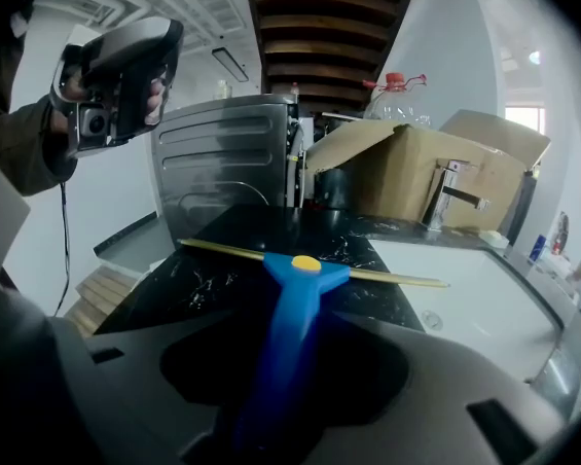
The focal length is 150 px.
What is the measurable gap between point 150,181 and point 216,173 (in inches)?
68.78

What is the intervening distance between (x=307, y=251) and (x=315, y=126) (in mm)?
2303

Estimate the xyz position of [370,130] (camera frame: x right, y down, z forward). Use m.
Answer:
(0.207, -0.261, 0.334)

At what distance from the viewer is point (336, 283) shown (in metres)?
0.135

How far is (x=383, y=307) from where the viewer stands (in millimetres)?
129

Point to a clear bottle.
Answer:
(395,95)

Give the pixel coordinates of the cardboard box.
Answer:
(436, 172)

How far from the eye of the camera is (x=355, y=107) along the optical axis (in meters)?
1.718

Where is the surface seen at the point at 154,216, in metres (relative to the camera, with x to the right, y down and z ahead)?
(-1.694, -0.207, 1.554)

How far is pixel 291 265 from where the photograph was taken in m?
0.132

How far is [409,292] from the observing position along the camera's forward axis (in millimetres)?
147

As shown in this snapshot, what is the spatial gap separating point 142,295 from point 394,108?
2.413 feet

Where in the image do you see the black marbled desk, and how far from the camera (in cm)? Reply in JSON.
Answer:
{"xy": [211, 269], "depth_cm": 16.1}

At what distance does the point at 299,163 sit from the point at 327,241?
0.334 m

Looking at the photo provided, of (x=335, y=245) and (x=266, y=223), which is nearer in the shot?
(x=335, y=245)

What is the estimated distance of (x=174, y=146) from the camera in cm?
41.5

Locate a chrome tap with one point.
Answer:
(444,191)

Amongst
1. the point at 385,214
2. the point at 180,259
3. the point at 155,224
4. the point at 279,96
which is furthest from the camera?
the point at 155,224

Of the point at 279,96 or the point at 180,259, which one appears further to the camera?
the point at 279,96

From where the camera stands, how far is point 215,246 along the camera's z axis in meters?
0.188

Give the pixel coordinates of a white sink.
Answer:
(500,290)

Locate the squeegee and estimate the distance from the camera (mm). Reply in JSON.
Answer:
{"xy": [298, 290], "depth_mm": 108}

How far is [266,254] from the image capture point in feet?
0.520
